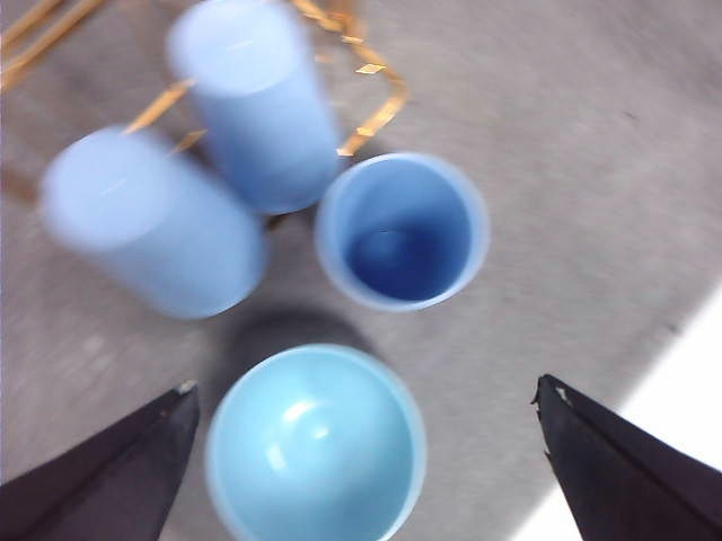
<question>Work out how far point (371,44) is from the camera's viewpoint. Give it in centimeters.</question>
<answer>35.7cm.</answer>
<question>For the log: distance between point (306,493) and point (590,316) (centimeters)?</question>
<answer>21.5cm.</answer>
<question>How far off is point (256,389) from whoever took this picture (centimeters)?</question>
<answer>30.6cm.</answer>
<question>Say whether point (306,493) is located less than 70cm from the camera that shot this.</question>
<answer>Yes.</answer>
<question>Which is at less depth: point (246,237) or point (590,316)?</question>
<answer>Point (246,237).</answer>
<question>depth from camera for point (555,367)
Give it in centimeters.</question>
<answer>33.9cm.</answer>
<question>So how far away from us is point (285,377) in this picture (centimeters)?</question>
<answer>31.3cm.</answer>
